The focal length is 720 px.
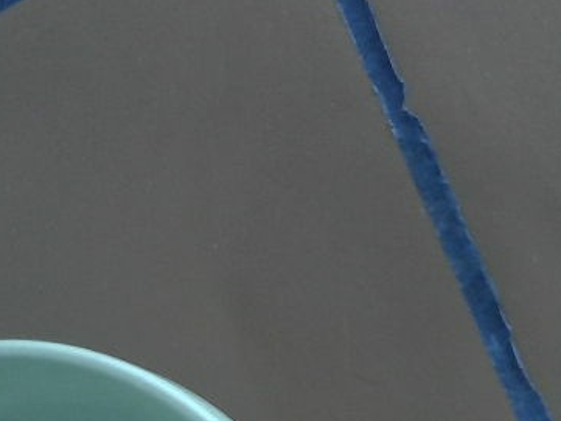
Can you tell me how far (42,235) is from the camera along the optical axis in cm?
26.6

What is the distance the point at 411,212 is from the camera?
0.781 ft

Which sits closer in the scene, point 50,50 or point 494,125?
point 494,125

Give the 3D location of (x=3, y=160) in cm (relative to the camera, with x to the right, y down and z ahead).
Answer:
(-10.4, -1.8, 27.2)

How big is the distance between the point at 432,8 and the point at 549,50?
4.0 cm

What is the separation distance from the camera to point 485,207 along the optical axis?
233mm

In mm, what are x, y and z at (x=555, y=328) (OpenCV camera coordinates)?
(87, 38, 226)

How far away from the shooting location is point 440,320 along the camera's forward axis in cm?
23.4

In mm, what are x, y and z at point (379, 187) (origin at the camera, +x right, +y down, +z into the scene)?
(33, -8, 241)

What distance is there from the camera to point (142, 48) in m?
0.263

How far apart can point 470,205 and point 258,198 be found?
0.233 feet

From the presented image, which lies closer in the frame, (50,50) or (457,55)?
(457,55)

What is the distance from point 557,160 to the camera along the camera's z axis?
0.753 feet

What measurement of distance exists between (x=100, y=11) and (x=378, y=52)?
102 mm

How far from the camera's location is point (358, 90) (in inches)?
9.64

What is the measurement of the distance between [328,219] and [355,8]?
71mm

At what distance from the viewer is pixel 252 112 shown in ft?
0.828

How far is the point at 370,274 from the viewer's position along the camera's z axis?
0.786ft

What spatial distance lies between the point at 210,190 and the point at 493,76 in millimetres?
101

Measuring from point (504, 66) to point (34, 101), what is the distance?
16.7 centimetres

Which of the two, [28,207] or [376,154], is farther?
[28,207]
